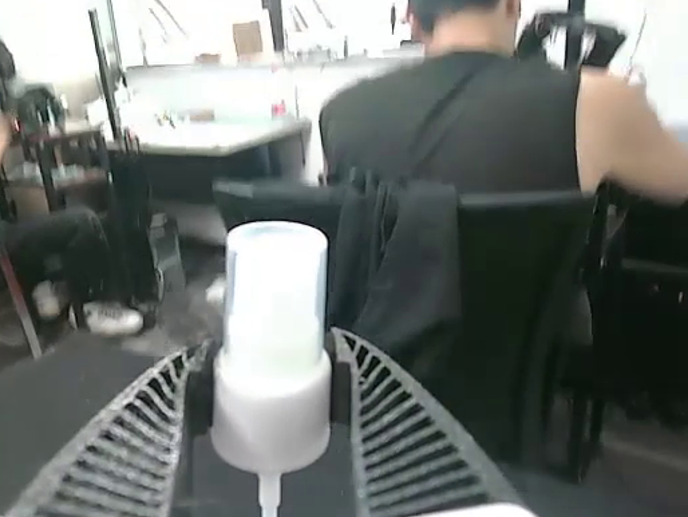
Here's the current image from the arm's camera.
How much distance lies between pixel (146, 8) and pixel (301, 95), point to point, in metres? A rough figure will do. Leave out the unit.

1.0

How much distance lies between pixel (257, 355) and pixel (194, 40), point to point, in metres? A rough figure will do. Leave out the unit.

3.0

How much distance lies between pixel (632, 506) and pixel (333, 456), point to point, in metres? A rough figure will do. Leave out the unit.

0.2

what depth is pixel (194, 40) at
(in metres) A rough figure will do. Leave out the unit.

2.8

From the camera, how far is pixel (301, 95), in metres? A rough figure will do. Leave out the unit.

2.5

